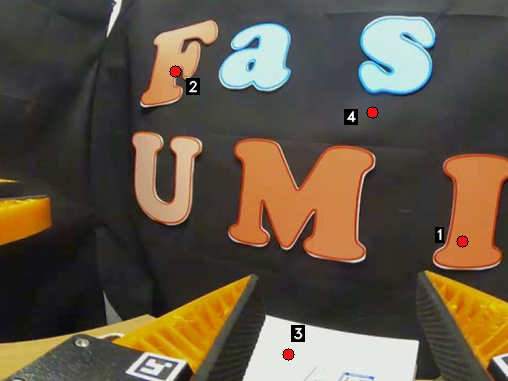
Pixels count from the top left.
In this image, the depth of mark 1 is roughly 64.2 cm.
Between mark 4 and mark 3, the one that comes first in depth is mark 3.
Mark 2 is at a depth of 100.7 cm.
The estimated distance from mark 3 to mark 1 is 44.9 cm.
